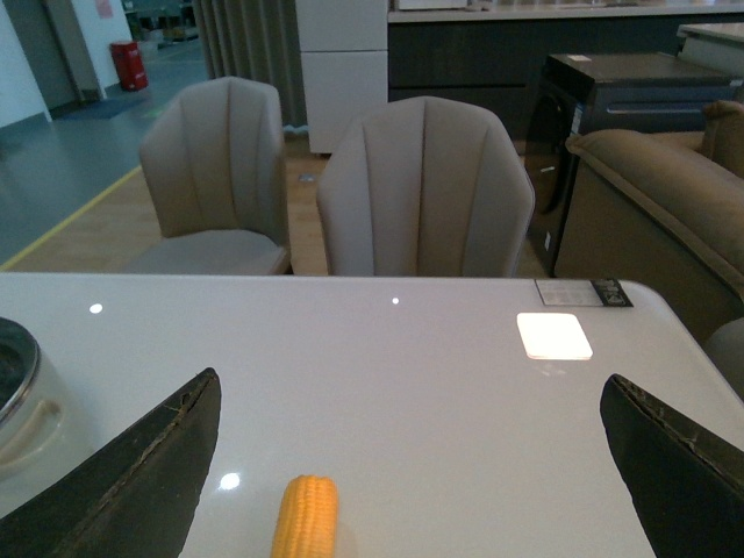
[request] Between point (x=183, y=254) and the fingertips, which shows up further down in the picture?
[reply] the fingertips
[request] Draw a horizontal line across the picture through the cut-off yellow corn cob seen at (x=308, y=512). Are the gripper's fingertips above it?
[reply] yes
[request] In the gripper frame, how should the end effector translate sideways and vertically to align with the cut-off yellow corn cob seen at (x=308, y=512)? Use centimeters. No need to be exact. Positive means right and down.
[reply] [-6, 27]
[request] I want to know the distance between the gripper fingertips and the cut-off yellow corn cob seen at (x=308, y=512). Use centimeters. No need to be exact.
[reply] 32
